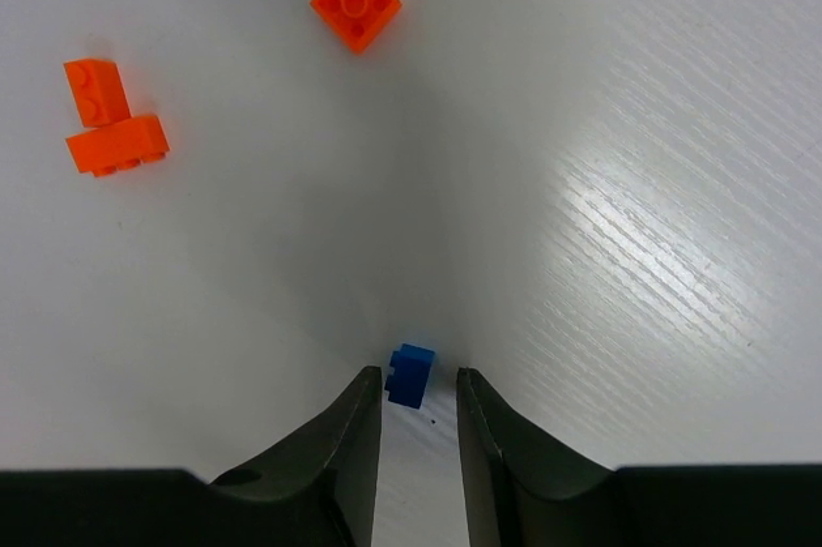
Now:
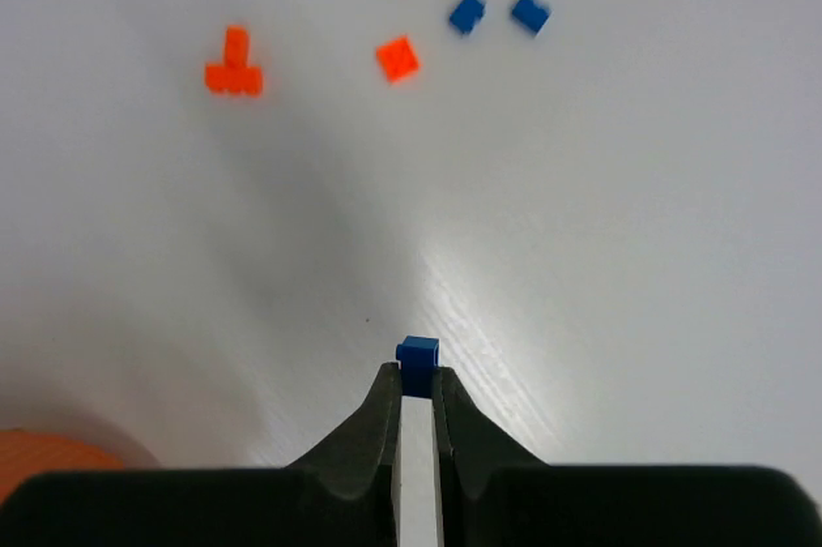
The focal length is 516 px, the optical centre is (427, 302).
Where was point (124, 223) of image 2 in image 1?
[83, 389]
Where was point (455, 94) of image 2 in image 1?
[482, 28]
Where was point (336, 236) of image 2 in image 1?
[357, 337]
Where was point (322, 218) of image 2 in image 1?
[326, 316]
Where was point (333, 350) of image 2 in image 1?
[408, 492]
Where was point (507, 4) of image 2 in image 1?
out of view
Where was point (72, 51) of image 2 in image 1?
out of view
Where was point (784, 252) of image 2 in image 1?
out of view
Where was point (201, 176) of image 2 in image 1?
[143, 303]
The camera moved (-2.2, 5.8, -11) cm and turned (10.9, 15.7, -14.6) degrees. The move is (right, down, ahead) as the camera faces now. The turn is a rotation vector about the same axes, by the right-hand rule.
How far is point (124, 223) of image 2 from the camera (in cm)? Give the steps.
Match in image 1: (83, 389)
Lens distortion: small
Without the rotation = (83, 389) rotated by (-10.9, -15.7, 14.6) degrees = (-228, 391)
Parallax in x = -228 - 124 = -352 px
Pixels from centre = -228 - 427 = -655 px
Depth = (focal length × move right - pixels from centre × move ahead) / parallax = (516 × (-2.2) - (-655) × (-11)) / (-352) = (-1135.2 - 7205) / (-352) = -8340.2 / (-352) = 23.7 cm
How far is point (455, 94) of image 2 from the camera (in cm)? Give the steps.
Match in image 1: (482, 28)
Lens distortion: small
Without the rotation = (482, 28) rotated by (-10.9, -15.7, 14.6) degrees = (392, 148)
Parallax in x = 392 - 455 = -63 px
Pixels from centre = 392 - 427 = -35 px
Depth = (focal length × move right - pixels from centre × move ahead) / parallax = (516 × (-2.2) - (-35) × (-11)) / (-63) = (-1135.2 - 385) / (-63) = -1520.2 / (-63) = 24.1 cm
